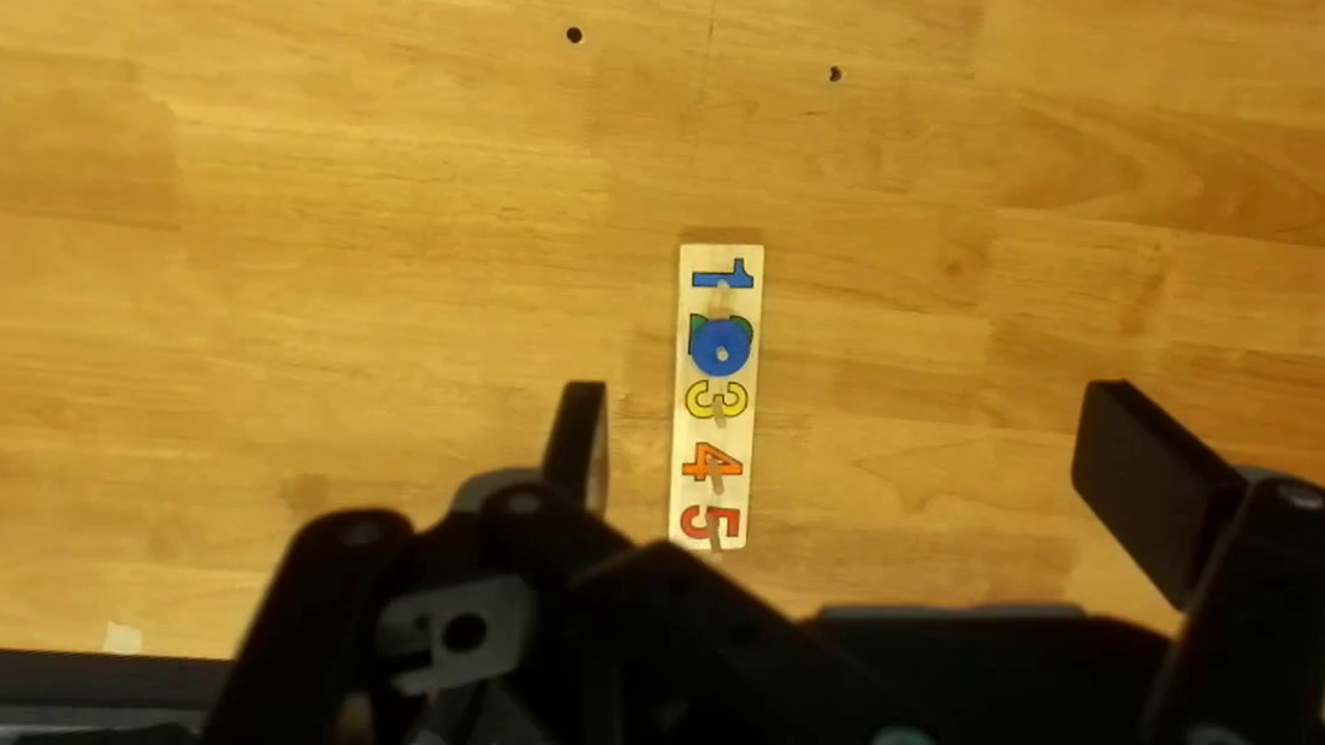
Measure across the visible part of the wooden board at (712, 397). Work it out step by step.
True span ≈ 5.4 cm
Endpoints: (674, 396), (754, 399)
Span in pixels = √((754 - 674)² + (399 - 396)²) = 80 px
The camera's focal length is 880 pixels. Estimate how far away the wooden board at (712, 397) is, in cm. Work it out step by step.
Depth = focal length × true span / span in pixels = 880 × 5.4 / 80 = 59.4 cm
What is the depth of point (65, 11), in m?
0.501
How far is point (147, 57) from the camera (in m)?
0.512
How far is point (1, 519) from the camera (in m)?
0.579
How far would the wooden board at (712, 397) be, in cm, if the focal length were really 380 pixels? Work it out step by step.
Depth = focal length × true span / span in pixels = 380 × 5.4 / 80 = 25.6 cm
